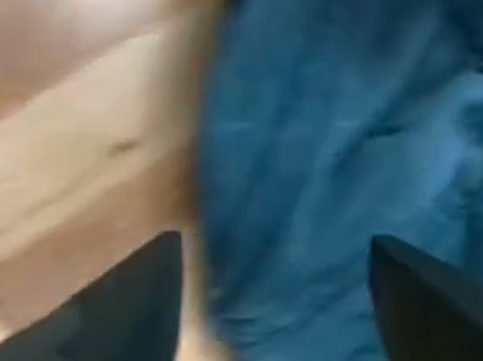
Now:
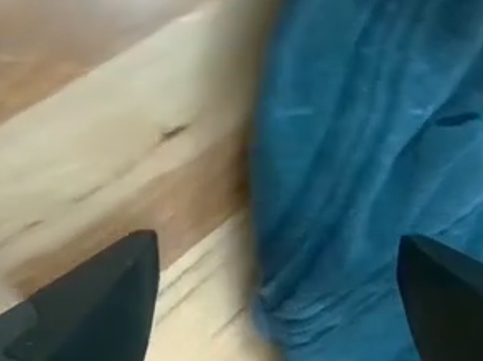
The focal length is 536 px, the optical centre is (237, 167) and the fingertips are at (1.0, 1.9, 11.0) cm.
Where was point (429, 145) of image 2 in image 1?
[366, 156]
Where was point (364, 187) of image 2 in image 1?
[304, 195]
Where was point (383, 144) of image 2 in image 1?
[318, 155]
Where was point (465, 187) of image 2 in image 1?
[406, 193]
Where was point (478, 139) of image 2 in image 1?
[415, 149]
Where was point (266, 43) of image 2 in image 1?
[208, 65]
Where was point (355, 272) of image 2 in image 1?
[301, 274]
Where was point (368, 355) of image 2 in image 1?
[321, 355]
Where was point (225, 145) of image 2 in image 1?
[172, 159]
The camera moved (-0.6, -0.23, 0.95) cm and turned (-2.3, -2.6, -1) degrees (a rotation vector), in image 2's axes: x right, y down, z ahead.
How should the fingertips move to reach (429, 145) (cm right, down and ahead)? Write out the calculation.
Match in image 1: (366, 156)
Lens distortion: small
With the camera's turn undone = (366, 156) rotated by (2.3, 2.6, 1) degrees = (393, 137)
Shift in x = 393 − 429 = -36 px
Pixels from centre = 393 − 237 = 156 px
Depth = (focal length × move right − pixels from centre × move ahead) ÷ shift = (536 × (-0.6) − 156 × 0.95) ÷ (-36) = (-321.6 − 148.2) ÷ (-36) = -469.8 ÷ (-36) = 13.1 cm
Right of the camera = (x − centre x) × depth ÷ focal length = (429 − 237) × 13.1 ÷ 536 = 4.7 cm
Down from the camera = (y − centre y) × depth ÷ focal length = (145 − 167) × 13.1 ÷ 536 = -0.5 cm
Offset = (right, down, depth) − fingertips = (4.7, -0.5, 13.1) − (1.0, 1.9, 11.0) = (3.7, -2.4, 2.1) cm
Between the fingers? no
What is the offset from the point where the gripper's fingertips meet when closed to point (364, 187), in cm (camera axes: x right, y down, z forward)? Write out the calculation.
Match in image 1: (304, 195)
Lens distortion: small
With the camera's turn undone = (304, 195) rotated by (2.3, 2.6, 1) degrees = (328, 175)
Shift in x = 328 − 364 = -36 px
Pixels from centre = 328 − 237 = 91 px
Depth = (focal length × move right − pixels from centre × move ahead) ÷ shift = (536 × (-0.6) − 91 × 0.95) ÷ (-36) = (-321.6 − 86.45) ÷ (-36) = -408.05 ÷ (-36) = 11.3 cm
Right of the camera = (x − centre x) × depth ÷ focal length = (364 − 237) × 11.3 ÷ 536 = 2.7 cm
Down from the camera = (y − centre y) × depth ÷ focal length = (187 − 167) × 11.3 ÷ 536 = 0.4 cm
Offset = (right, down, depth) − fingertips = (2.7, 0.4, 11.3) − (1.0, 1.9, 11.0) = (1.7, -1.5, 0.3) cm
Between the fingers? maybe
